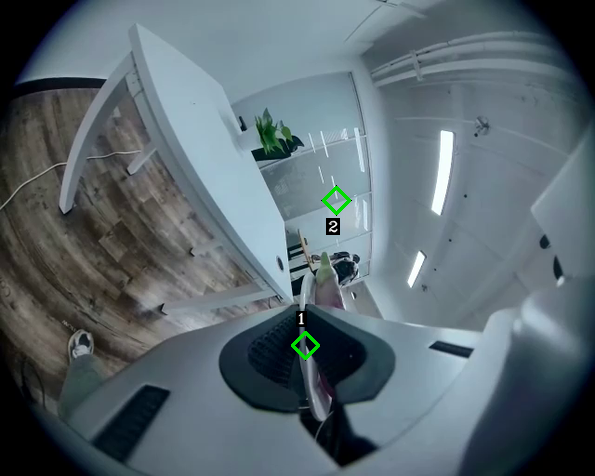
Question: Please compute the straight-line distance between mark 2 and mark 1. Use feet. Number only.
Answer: 9.2

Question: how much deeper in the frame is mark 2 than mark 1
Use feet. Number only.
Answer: 8.4

